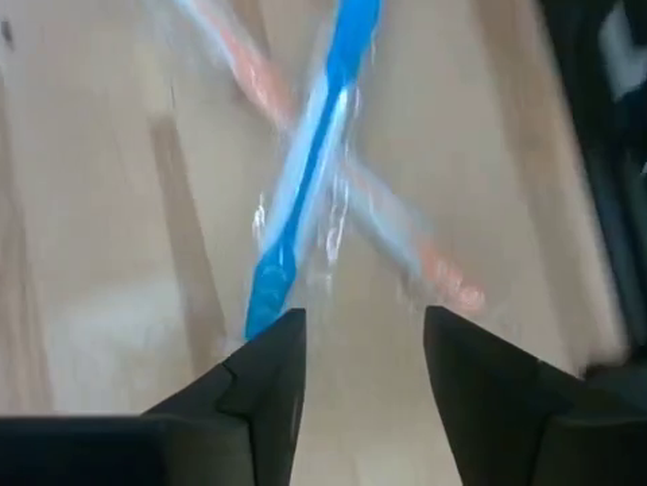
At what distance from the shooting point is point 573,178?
0.507 ft

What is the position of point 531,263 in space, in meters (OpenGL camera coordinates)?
(0.073, -0.007, -0.150)

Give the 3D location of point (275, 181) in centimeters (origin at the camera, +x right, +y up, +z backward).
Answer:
(-1.6, 2.1, -14.9)

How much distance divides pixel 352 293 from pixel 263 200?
0.043m

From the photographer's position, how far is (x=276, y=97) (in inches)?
5.98

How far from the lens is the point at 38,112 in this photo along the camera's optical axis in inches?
5.78

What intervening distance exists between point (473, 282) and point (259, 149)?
0.086 meters

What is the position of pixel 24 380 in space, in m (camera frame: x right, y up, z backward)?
(-0.094, -0.043, -0.137)

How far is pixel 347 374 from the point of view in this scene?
0.469 ft

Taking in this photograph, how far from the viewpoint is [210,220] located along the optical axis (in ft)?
0.479

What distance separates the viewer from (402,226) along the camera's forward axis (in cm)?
14.9

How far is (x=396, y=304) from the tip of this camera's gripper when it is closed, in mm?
39

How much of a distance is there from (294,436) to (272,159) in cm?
9.2

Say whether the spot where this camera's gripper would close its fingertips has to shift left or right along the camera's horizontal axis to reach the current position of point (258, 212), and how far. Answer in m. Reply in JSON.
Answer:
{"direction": "left", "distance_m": 0.034}

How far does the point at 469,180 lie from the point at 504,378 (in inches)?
3.86

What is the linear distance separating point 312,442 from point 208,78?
0.126 m

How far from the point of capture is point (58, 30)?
150 millimetres

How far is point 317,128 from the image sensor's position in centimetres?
12.4

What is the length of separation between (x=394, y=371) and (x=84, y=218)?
114mm

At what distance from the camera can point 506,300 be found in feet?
0.487

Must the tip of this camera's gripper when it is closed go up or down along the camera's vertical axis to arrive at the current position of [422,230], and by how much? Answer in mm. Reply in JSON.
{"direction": "up", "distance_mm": 24}

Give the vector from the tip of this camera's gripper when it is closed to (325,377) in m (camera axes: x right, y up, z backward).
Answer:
(-0.011, -0.024, -0.033)
